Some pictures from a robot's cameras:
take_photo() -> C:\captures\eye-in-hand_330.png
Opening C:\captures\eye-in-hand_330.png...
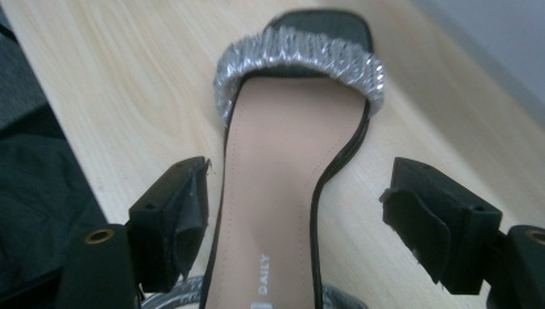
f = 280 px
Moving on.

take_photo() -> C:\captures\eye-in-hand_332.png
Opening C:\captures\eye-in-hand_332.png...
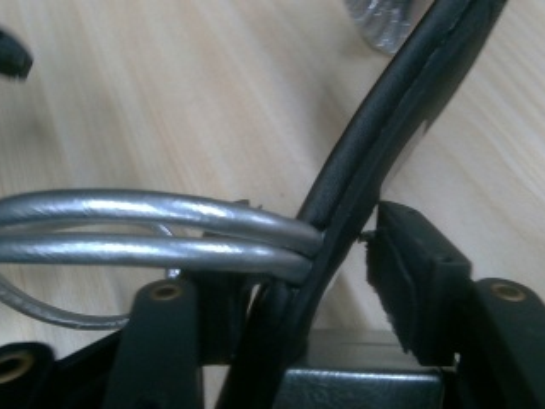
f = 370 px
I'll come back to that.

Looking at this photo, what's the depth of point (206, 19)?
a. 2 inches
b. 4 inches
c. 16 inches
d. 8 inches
d
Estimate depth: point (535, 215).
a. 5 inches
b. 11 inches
a
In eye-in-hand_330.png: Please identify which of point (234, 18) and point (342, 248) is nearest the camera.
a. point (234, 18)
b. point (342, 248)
b
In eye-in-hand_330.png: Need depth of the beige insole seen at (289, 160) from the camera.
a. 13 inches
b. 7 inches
b
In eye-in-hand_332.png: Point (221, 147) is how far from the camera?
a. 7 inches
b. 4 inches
a
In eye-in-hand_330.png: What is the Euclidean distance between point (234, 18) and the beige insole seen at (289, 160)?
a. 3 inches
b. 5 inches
b
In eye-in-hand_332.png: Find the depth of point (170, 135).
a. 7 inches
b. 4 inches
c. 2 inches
a
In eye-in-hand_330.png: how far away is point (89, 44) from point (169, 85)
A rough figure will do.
3 inches.
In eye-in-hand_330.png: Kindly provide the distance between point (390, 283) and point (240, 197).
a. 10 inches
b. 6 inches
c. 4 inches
c
